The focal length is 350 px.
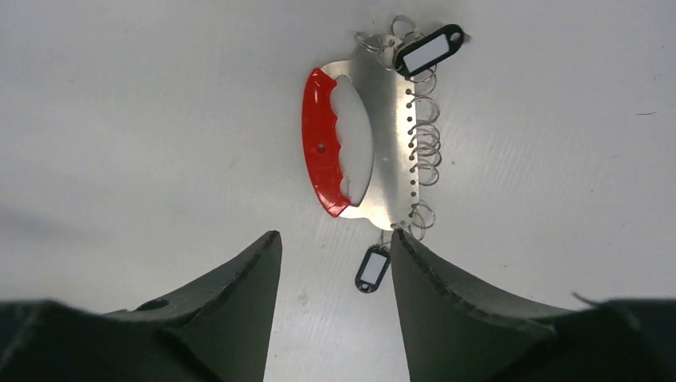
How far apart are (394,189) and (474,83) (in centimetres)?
10.0

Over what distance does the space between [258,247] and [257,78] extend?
0.177 metres

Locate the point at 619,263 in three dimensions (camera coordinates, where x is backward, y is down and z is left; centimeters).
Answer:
(-29.3, 6.0, -24.1)

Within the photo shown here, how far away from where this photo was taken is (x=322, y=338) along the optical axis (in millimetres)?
332

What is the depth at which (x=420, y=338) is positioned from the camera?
9.8cm

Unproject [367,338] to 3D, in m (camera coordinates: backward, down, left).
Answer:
(-0.329, 0.139, -0.027)

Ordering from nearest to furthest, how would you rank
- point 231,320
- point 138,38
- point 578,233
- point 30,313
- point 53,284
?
1. point 30,313
2. point 231,320
3. point 138,38
4. point 578,233
5. point 53,284

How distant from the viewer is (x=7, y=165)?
0.945ft

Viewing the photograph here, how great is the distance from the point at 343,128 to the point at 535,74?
14.5 centimetres

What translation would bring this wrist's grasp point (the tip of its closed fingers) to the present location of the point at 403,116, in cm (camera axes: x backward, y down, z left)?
(-11.2, -7.7, -5.1)

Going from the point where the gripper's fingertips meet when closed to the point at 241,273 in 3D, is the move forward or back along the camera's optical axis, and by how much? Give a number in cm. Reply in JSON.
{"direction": "back", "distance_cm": 5.6}

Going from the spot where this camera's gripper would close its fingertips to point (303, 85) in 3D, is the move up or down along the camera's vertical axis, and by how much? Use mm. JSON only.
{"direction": "up", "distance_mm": 99}

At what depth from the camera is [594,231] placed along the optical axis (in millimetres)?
284

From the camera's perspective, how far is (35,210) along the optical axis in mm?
300

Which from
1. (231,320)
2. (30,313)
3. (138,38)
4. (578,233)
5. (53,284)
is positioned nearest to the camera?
(30,313)

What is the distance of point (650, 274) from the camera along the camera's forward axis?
29.4 centimetres

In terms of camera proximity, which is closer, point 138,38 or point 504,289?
point 138,38

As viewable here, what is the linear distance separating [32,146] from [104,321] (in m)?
0.334

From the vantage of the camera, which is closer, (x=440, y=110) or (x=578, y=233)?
(x=440, y=110)

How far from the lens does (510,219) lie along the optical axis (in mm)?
284

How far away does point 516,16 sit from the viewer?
0.778 feet

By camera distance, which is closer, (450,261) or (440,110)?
(440,110)

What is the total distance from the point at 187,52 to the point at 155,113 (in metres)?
0.054

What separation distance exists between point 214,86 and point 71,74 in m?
0.112

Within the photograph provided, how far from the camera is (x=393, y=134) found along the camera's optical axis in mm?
266

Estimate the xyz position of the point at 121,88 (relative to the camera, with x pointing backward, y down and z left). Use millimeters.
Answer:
(-264, -82, 168)

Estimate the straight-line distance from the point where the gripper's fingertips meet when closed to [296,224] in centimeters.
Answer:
14.9
